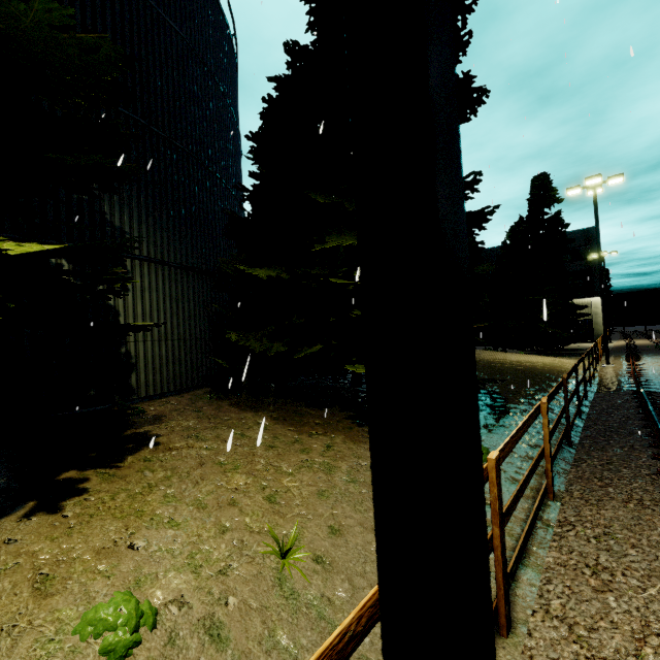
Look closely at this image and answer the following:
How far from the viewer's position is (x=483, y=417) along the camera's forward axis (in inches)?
278

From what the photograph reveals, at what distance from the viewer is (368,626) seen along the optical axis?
1.38 meters

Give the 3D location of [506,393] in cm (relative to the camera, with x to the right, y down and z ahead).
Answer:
(493, 177, 920)

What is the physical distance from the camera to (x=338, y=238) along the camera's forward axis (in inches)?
282

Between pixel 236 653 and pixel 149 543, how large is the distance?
1.25 metres

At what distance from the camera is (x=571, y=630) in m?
2.59

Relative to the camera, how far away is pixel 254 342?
24.4 ft

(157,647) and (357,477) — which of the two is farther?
(357,477)

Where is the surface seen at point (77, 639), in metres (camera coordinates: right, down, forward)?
(-1.61, 1.97, 2.10)

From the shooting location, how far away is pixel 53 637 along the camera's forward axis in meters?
2.08

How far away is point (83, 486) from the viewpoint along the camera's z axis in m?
3.76

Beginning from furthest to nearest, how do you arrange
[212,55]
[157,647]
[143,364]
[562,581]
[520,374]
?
[520,374] → [212,55] → [143,364] → [562,581] → [157,647]

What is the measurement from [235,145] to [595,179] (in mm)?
18080

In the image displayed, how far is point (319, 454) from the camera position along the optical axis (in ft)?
17.1

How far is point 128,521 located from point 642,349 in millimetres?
35074

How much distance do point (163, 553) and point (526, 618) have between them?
3.21 metres

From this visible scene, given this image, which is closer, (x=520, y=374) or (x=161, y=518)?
(x=161, y=518)

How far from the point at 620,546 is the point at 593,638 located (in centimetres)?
143

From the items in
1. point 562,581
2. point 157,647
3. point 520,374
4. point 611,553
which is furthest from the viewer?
point 520,374

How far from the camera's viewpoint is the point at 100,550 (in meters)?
2.86

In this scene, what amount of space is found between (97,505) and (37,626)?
4.65ft

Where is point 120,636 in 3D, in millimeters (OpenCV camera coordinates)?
(-1297, 1896, 2039)

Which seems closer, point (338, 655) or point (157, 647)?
point (338, 655)
